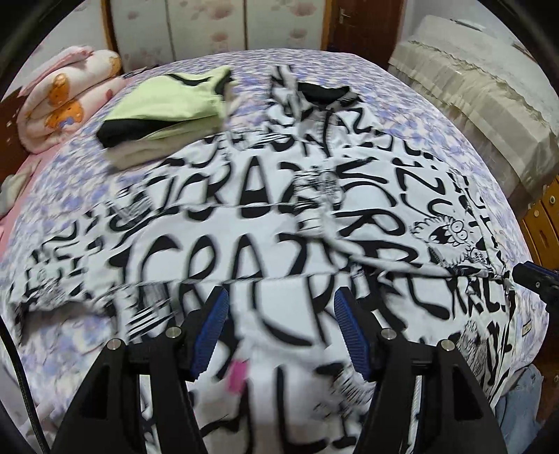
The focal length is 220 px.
Depth to the purple floral bedcover at pixel (x=384, y=91), please. Report lengths in m. A rough figure will do. Return JSON. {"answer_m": 0.56}
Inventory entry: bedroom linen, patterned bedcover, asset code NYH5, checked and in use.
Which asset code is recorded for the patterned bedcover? The recorded asset code is NYH5.
distance camera the large white jacket at pixel (x=280, y=227)
Report lengths in m. A rough figure will do. Return JSON. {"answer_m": 0.27}
Would the spot at pixel (x=399, y=287) be more than 0.3m from the camera in this shot? Return JSON. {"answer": false}
Depth of the spot at pixel (x=334, y=193) from the viewer, in m? A rough figure will do. Return JSON. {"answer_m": 0.29}
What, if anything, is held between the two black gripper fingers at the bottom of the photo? The gripper fingers are apart and hold nothing.
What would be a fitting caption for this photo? Robot gripper above clothing on a bed
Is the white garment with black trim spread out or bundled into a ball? It is spread out across the bed.
